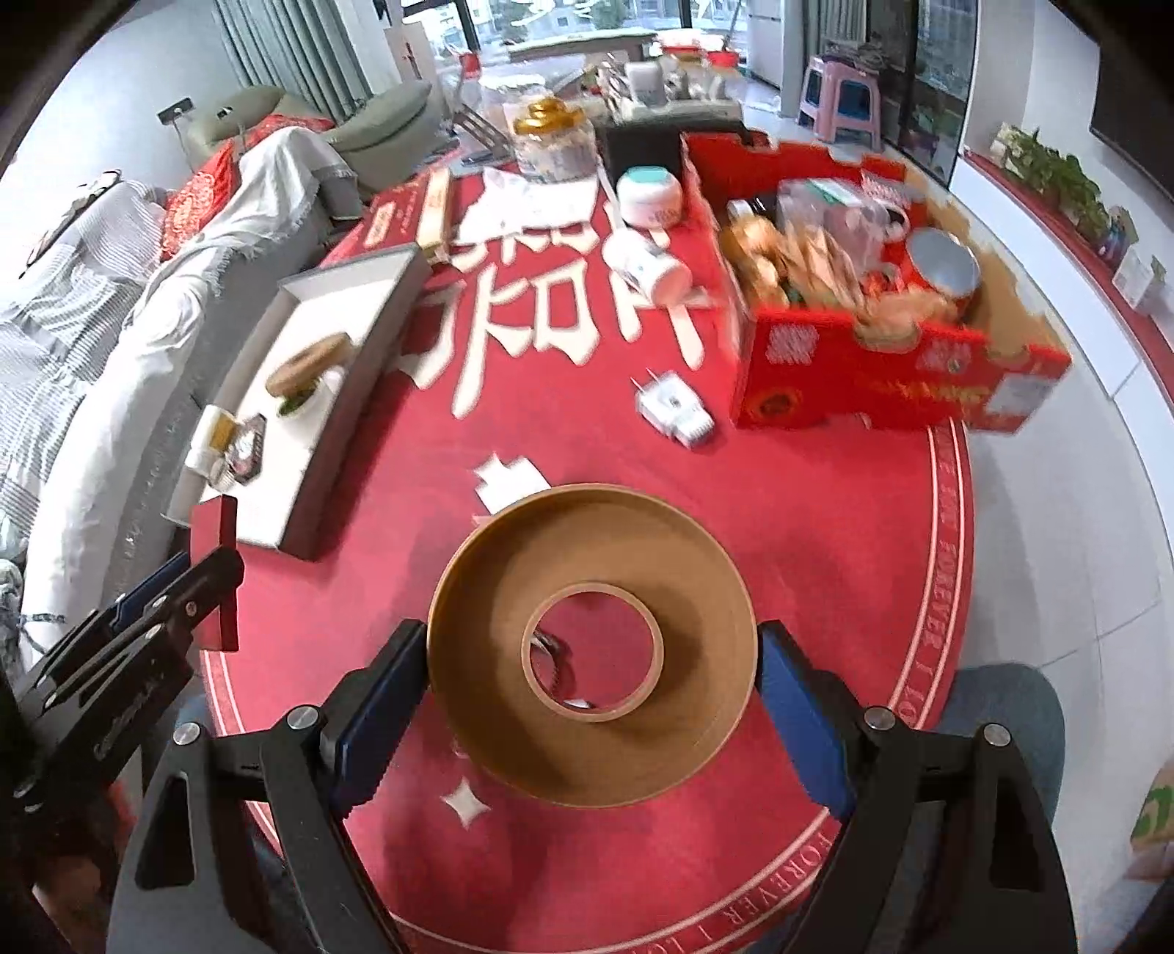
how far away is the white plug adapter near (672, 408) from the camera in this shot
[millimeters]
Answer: 260 mm
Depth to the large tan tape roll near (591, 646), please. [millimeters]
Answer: 221 mm
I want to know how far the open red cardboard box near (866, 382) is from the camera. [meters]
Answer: 0.215 m
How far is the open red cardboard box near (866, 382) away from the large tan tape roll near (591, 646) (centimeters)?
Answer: 20.9 cm
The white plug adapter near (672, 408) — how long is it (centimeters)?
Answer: 5.0 cm
